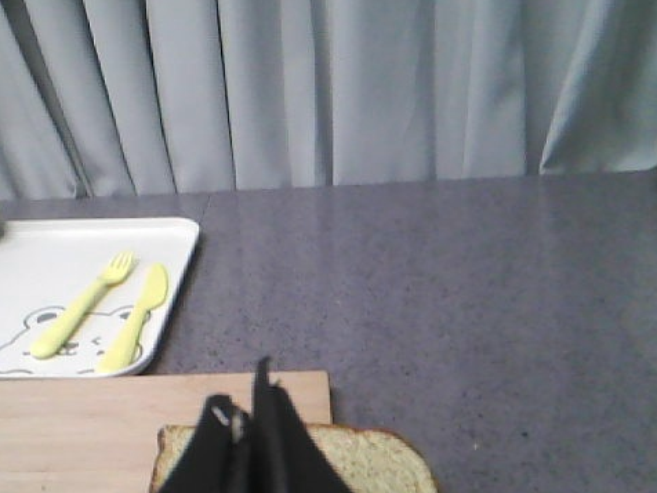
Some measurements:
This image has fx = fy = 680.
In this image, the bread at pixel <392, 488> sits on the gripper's right.
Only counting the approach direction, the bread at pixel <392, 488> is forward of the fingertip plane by 6.8 inches.
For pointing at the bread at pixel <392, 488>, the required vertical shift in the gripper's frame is down.
